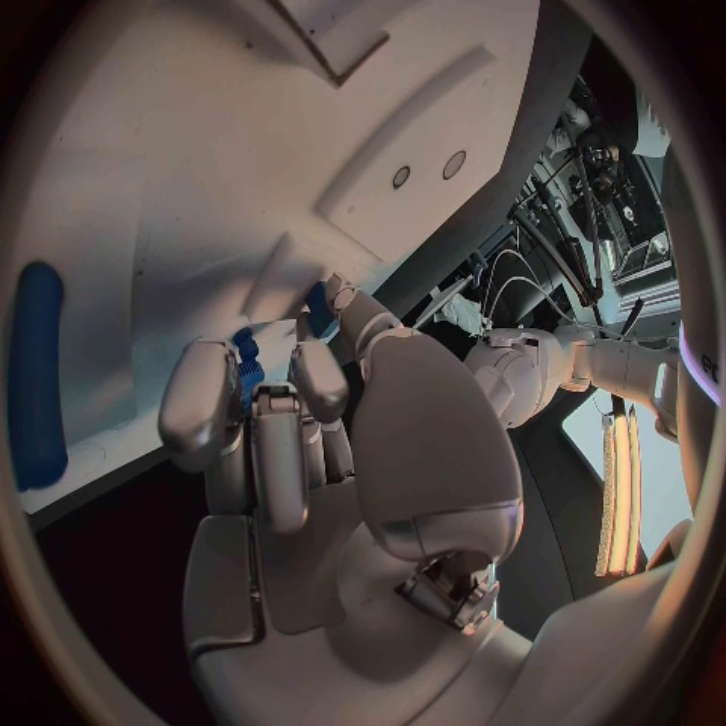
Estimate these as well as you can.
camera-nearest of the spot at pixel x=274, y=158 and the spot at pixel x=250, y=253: The spot at pixel x=274, y=158.
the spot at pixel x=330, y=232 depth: 0.106 m.
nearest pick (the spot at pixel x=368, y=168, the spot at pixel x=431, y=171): The spot at pixel x=368, y=168.
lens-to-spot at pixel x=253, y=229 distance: 0.073 m.
